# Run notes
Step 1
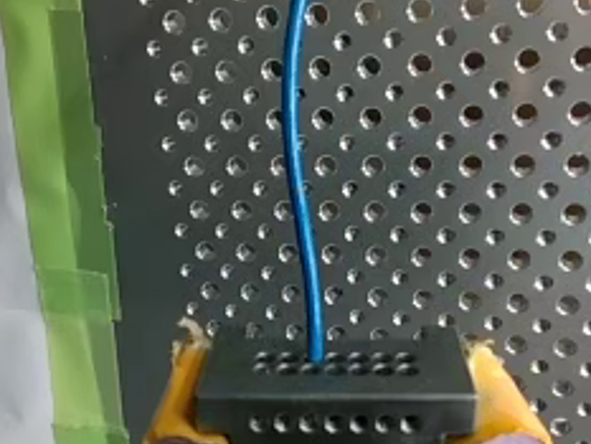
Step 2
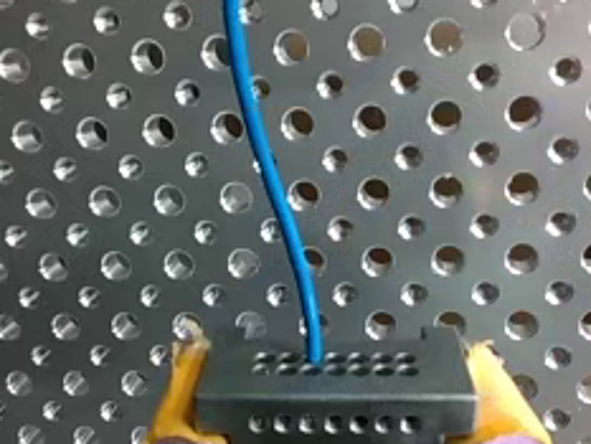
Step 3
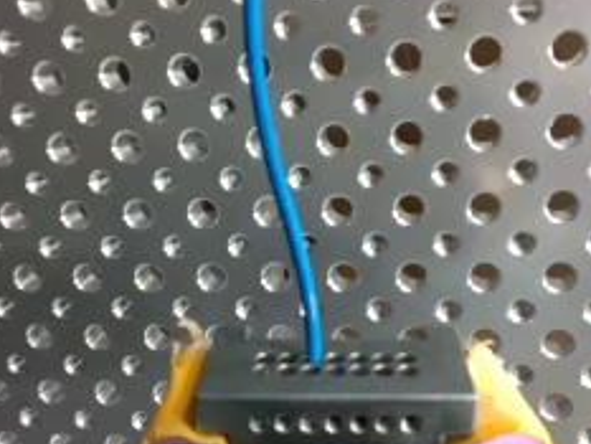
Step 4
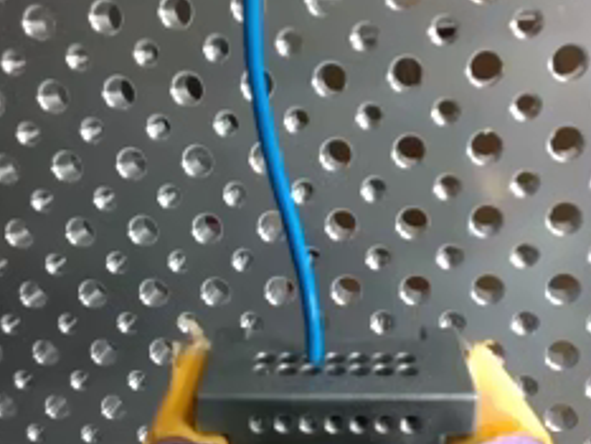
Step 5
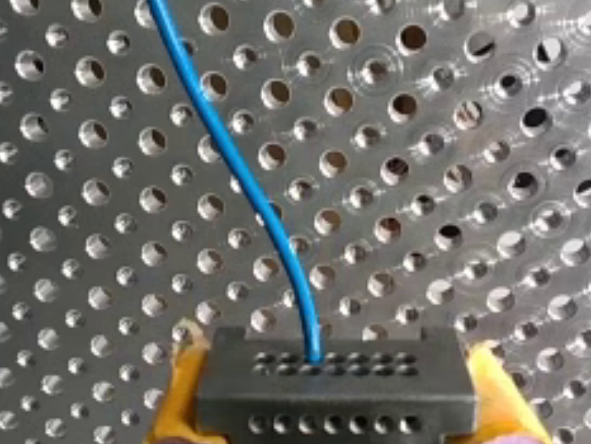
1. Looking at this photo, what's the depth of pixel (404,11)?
0.228m
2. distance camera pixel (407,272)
0.255m
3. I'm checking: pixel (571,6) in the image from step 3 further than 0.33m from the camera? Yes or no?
no
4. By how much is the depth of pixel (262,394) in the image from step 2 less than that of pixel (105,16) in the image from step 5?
0.134m
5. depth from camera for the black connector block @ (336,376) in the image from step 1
0.112m
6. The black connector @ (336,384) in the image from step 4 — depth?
0.111m
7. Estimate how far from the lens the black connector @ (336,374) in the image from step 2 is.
0.115m
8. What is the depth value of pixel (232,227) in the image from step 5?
0.260m
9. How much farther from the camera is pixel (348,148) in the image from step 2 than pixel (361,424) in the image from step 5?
0.101m
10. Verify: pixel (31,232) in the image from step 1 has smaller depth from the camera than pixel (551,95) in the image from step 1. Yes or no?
no
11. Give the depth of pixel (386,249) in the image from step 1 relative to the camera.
0.328m
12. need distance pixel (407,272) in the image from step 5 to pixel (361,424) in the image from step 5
0.149m
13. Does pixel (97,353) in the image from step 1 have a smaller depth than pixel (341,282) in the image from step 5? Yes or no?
no
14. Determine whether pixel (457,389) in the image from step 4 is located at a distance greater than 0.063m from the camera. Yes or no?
yes
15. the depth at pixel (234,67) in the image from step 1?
0.319m
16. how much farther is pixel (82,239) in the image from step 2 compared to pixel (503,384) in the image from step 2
0.115m
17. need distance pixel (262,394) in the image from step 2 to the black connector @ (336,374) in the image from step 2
0.013m
